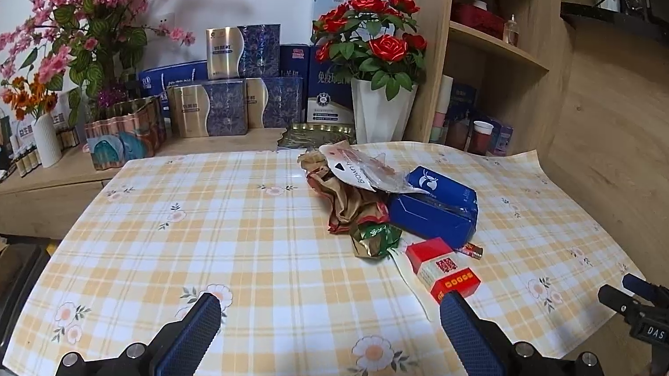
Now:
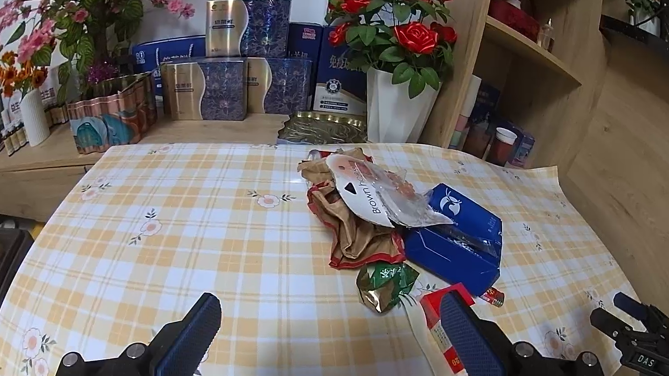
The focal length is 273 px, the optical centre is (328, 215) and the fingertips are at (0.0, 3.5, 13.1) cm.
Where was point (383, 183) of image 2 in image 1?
[366, 163]
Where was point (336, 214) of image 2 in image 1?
[330, 188]
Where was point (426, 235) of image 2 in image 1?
[405, 201]
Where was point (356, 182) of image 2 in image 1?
[344, 163]
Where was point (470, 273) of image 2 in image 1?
[447, 229]
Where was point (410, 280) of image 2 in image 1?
[395, 237]
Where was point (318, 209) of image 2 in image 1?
[315, 186]
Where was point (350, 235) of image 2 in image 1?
[342, 203]
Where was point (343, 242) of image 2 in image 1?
[337, 209]
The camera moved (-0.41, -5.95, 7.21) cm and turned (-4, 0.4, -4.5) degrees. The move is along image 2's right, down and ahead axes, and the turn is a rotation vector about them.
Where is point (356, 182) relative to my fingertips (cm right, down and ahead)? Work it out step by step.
Match in image 1: (344, 163)
Lens distortion: small
Without the rotation = (344, 163) rotated by (4, -0.4, 4.5) degrees = (347, 144)
Disparity in y = 144 - 182 = -38 px
Pixels from centre = 144 - 215 = -71 px
Depth = (focal length * move down - pixels from centre * move ahead) / disparity = (273 * (-5.95) - (-71) * 7.21) / (-38) = (-1624.35 - (-511.91)) / (-38) = -1112.44 / (-38) = 29.3 cm
Right of the camera = (x - centre x) * depth / focal length = (356 - 328) * 29.3 / 273 = 3.0 cm
Down from the camera = (y - centre y) * depth / focal length = (182 - 215) * 29.3 / 273 = -3.5 cm
Offset = (right, down, depth) - fingertips = (3.0, -3.5, 29.3) - (0.0, 3.5, 13.1) = (3.0, -7.0, 16.2) cm
If I closed now, would that point be between the fingertips? no
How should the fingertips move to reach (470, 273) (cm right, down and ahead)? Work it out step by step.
Match in image 1: (447, 229)
Lens distortion: too large to triangulate
Depth by eye: about 27.4 cm
Right of the camera: about 16.1 cm
Down from the camera: about 6.6 cm
Offset = (right, down, depth) - fingertips = (16.1, 6.6, 27.4) - (0.0, 3.5, 13.1) = (16.1, 3.1, 14.3) cm
If I closed now, would that point be between the fingertips? no
